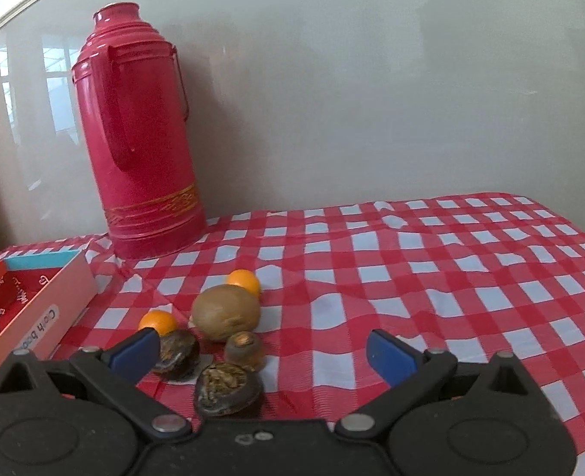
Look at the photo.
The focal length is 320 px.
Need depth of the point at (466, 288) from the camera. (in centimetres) About 28.5 cm from the camera.
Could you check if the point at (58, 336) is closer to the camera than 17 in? yes
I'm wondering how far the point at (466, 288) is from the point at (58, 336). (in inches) approx 16.4 in
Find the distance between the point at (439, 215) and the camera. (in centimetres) Close to 45.2 cm.
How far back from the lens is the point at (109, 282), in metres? 0.359 m, roughly.
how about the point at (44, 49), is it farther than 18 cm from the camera yes
